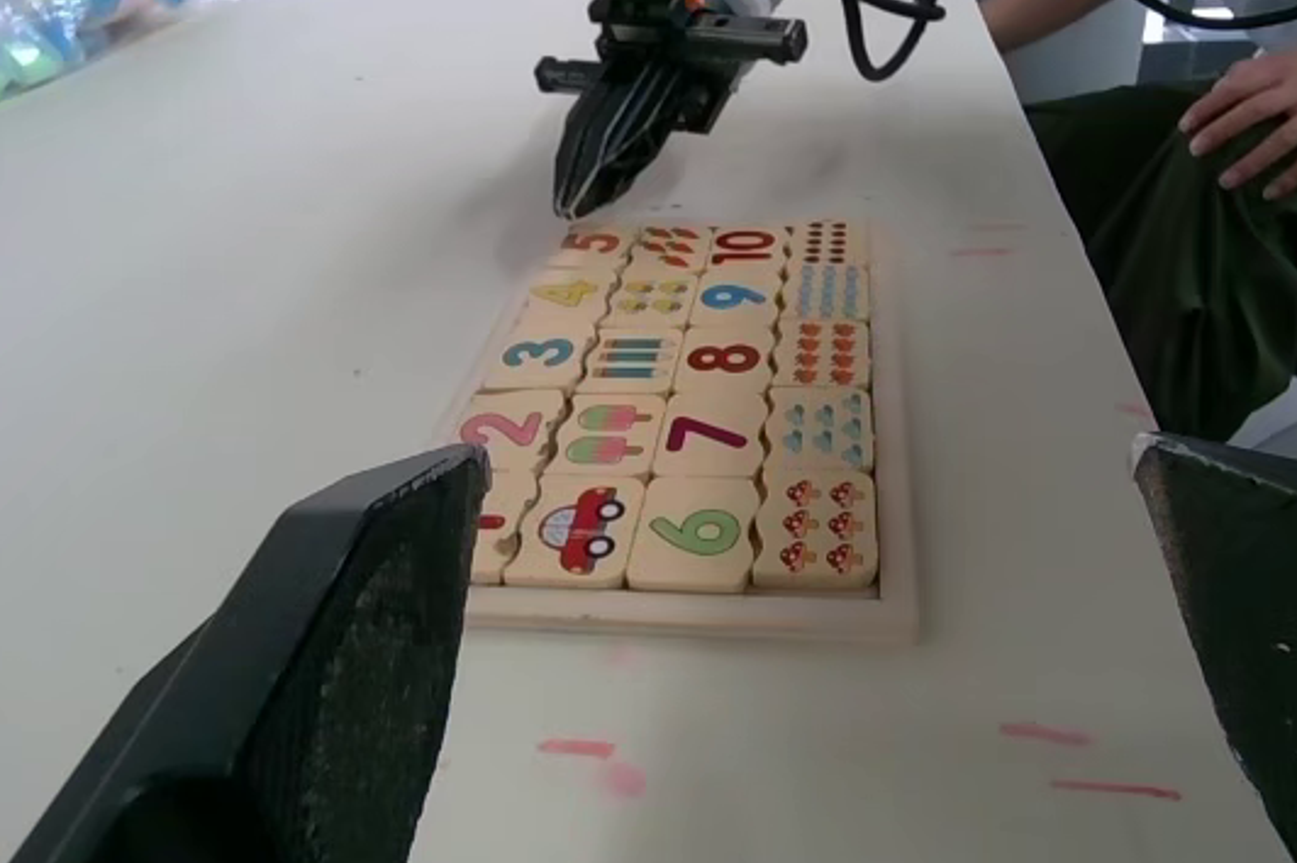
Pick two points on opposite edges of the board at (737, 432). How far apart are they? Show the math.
Physical span ≈ 12.6 cm
Opposite edges: (440, 437), (905, 430)
Apparent span = √((905 - 440)² + (437 - 430)²) = 465 px
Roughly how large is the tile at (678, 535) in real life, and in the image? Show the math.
Physical span ≈ 2.6 cm
Opposite edges: (637, 535), (749, 535)
Apparent span = 749 - 637 = 112 px
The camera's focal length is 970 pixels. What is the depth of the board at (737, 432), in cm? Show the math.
Distance from the camera = focal length · physical span / apparent span = 970 · 12.6 / 465 = 26.3 cm
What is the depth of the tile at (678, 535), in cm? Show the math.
Distance from the camera = focal length · physical span / apparent span = 970 · 2.6 / 112 = 22.5 cm
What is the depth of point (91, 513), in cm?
24.6
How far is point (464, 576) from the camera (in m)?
0.094
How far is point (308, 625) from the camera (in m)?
0.062
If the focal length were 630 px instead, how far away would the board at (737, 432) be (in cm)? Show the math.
Distance from the camera = focal length · physical span / apparent span = 630 · 12.6 / 465 = 17.1 cm
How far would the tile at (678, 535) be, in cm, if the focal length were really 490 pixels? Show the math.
Distance from the camera = focal length · physical span / apparent span = 490 · 2.6 / 112 = 11.4 cm
